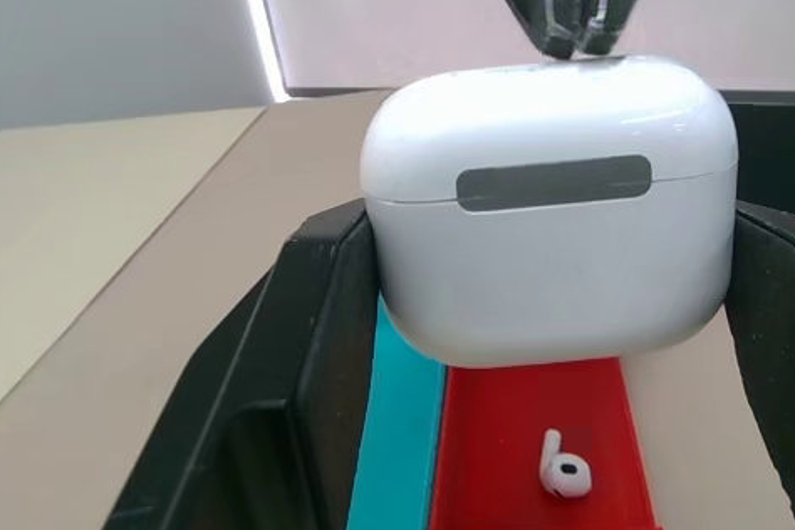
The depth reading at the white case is 0.08m.
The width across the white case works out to 0.05m.
